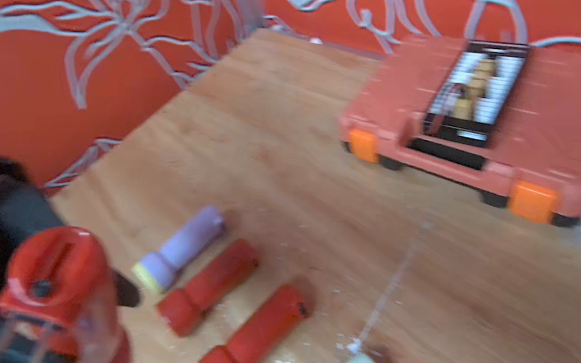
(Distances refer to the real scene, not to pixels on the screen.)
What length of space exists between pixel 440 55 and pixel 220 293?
397 mm

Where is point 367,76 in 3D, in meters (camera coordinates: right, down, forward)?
(0.122, -0.157, 0.628)

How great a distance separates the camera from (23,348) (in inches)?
5.07

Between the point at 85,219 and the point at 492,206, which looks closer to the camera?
the point at 492,206

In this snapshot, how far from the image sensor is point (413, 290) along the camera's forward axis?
1.242 ft

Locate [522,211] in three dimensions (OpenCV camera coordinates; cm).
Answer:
(23.1, 3.0, 38.5)

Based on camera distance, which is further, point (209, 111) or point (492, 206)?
point (209, 111)

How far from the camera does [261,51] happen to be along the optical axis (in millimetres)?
780

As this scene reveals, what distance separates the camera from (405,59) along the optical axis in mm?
530

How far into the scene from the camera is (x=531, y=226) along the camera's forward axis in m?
0.390

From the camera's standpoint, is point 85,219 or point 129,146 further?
point 129,146

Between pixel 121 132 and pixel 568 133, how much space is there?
28.48 inches

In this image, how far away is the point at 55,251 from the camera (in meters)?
0.134

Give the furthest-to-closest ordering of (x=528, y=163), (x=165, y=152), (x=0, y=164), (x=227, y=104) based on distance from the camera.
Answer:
(x=227, y=104) > (x=165, y=152) > (x=528, y=163) > (x=0, y=164)

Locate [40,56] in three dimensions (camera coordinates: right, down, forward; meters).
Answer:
(-0.419, -0.193, 0.624)

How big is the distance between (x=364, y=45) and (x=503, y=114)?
340 mm

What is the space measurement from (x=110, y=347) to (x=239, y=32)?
824 mm

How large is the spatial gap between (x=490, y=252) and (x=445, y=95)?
164 mm

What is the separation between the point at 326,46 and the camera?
2.368 feet

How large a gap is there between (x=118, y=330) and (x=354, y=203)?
34.4 cm

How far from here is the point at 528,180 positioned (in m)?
0.367

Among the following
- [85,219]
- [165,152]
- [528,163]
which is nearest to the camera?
[528,163]

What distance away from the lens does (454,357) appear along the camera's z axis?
1.085 ft
